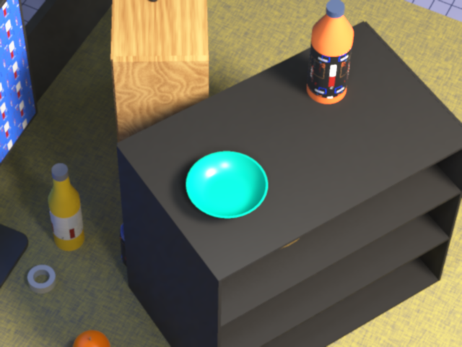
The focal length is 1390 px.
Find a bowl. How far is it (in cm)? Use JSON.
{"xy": [227, 184], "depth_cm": 229.3}
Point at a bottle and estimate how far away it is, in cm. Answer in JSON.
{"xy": [65, 211], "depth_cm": 264.4}
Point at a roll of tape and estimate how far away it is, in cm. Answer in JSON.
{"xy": [44, 285], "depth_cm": 268.5}
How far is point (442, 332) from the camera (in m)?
2.66
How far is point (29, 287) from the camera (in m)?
2.70
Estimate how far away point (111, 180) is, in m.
2.86
